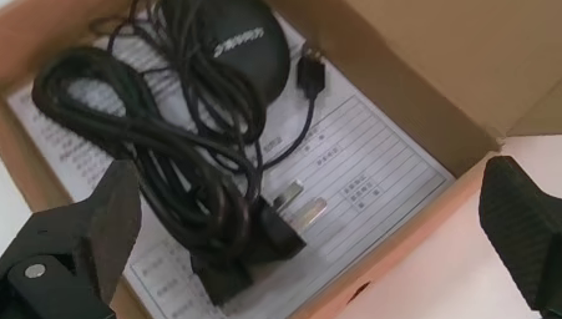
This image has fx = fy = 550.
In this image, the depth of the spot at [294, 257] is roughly 265 mm.
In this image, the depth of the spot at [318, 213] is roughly 263 mm.
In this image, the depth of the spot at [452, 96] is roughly 232 mm.
